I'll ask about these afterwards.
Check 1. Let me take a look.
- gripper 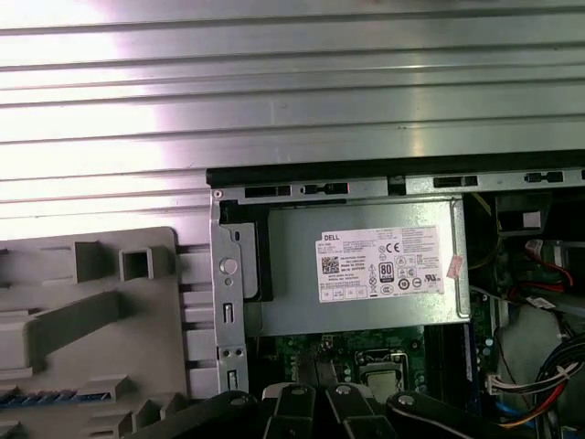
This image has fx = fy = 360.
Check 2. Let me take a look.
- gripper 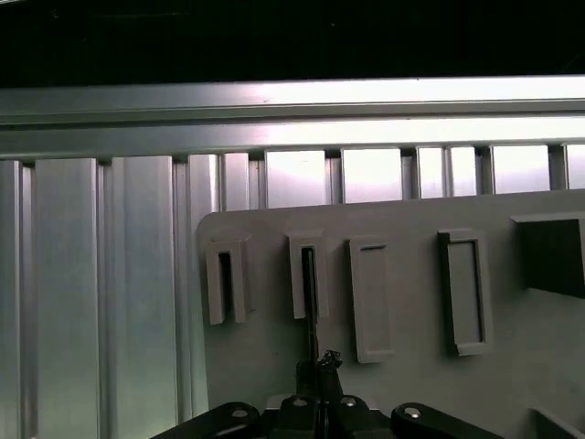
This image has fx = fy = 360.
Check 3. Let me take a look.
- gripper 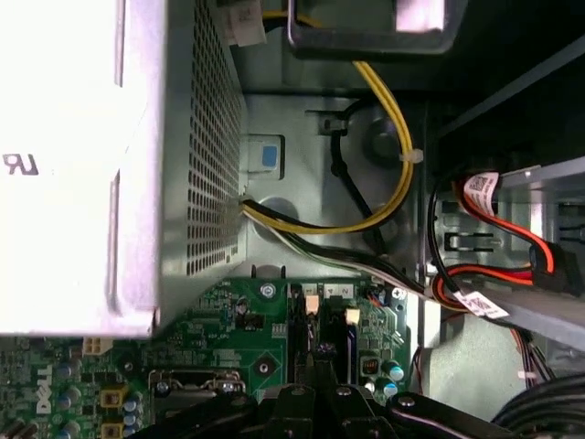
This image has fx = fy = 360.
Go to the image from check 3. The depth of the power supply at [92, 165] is 6 centimetres.
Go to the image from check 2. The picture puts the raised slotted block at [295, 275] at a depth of 17 centimetres.
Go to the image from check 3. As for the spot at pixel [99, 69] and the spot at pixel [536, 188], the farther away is the spot at pixel [536, 188].
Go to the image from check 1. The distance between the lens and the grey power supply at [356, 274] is 22 centimetres.
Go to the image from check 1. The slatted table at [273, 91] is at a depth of 38 centimetres.
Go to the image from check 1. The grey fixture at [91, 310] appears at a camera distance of 32 centimetres.
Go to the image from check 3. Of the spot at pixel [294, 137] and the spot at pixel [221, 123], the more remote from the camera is the spot at pixel [294, 137].
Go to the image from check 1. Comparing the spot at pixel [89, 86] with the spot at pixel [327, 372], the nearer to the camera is the spot at pixel [327, 372].
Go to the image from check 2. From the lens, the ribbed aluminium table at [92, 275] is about 18 centimetres away.
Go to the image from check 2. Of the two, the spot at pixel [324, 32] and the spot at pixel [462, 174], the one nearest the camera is the spot at pixel [462, 174].
